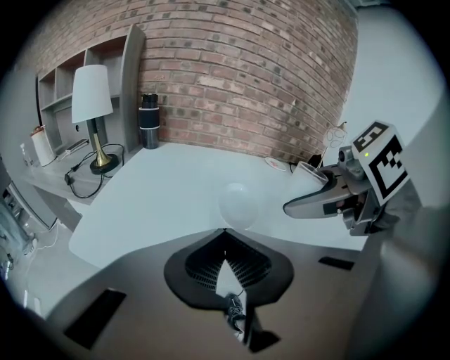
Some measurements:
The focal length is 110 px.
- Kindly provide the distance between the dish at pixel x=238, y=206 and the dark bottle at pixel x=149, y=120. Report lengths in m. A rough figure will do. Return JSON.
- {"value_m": 0.49}
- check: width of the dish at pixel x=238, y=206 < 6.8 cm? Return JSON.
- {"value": false}
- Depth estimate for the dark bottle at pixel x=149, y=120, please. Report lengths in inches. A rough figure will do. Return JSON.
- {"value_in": 14}
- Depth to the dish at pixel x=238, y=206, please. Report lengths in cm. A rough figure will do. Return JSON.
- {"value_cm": 30}
